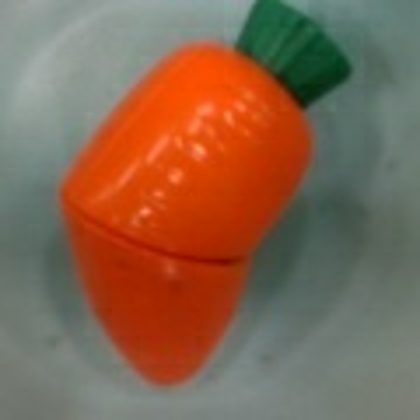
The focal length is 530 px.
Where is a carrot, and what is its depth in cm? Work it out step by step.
Location: (169, 204)
Opposite edges: (100, 133), (275, 220)
Apparent size = √((275 − 100)² + (220 − 133)²) = 195 px
Real size ≈ 3.1 cm
Depth = focal length × real size ÷ apparent size = 530 × 3.1 ÷ 195 = 8.4 cm
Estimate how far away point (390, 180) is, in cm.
11.3
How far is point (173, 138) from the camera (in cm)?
7.9
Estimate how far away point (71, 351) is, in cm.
11.7
